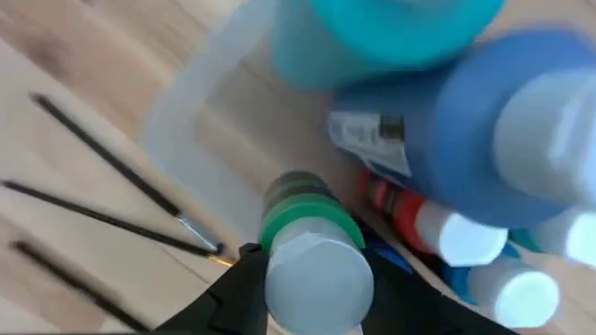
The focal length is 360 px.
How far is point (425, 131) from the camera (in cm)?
9.0
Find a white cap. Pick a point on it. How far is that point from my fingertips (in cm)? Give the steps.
Where the fingertips would meet: pixel (314, 262), depth ≈ 10.9 cm
White cap: pixel (320, 276), depth ≈ 8.6 cm
Ahead = object depth - fingertip depth = 8.6 - 10.9 = -2.3 cm
Right of the fingertips ≈ -0.1 cm
Down from the fingertips ≈ 0.0 cm
Straight-line distance = sqrt(ahead^2 + right^2 + down^2) = sqrt((-2.3)^2 + (-0.1)^2 + 0.0^2) = 2.3 cm
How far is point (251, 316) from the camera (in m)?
0.071
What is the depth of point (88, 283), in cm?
23.4
